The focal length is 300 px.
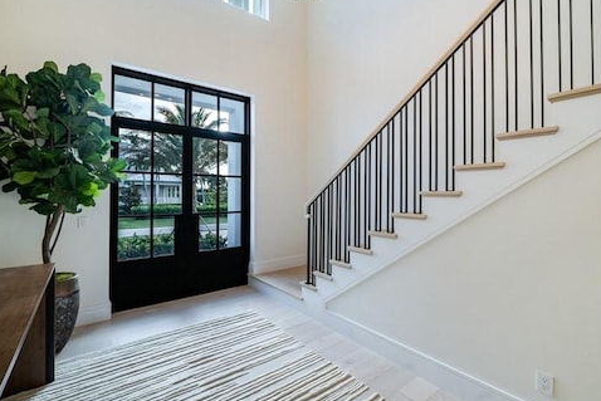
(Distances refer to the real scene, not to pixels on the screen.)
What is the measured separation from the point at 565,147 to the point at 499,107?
5.06 ft

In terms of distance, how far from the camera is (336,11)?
4610 mm

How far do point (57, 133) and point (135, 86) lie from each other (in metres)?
1.35

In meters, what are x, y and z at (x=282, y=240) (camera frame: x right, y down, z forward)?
(-0.27, 0.63, 4.87)

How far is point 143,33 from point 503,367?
4.72 m

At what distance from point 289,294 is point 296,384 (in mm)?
1498

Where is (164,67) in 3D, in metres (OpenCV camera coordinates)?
(-1.66, -1.64, 3.77)

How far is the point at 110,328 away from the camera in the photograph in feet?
10.7

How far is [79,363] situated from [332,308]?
2.20 metres

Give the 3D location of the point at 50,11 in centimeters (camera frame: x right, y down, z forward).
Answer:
(-252, -192, 316)

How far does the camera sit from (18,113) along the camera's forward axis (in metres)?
2.50

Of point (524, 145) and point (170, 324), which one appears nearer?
point (524, 145)

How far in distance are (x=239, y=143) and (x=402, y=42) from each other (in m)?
2.63

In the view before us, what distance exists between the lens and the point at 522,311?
5.83 feet

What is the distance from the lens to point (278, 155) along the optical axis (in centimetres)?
481

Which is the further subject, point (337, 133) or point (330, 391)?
point (337, 133)

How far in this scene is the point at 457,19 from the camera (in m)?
3.17

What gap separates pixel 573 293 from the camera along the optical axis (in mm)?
1583

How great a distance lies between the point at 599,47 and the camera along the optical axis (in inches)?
91.1

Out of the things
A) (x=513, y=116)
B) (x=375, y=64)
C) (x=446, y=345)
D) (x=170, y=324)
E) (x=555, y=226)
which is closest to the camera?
(x=555, y=226)

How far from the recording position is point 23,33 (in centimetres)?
304

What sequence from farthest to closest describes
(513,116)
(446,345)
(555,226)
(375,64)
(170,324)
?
(375,64) → (170,324) → (513,116) → (446,345) → (555,226)
